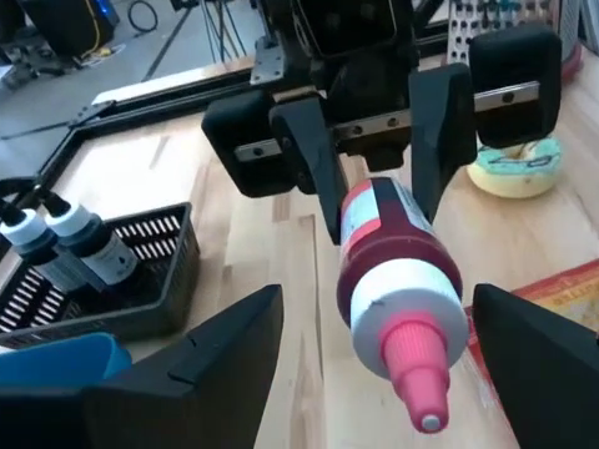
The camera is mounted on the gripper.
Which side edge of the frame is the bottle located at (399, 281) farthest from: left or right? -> left
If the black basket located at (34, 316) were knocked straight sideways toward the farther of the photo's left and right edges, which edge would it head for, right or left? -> right
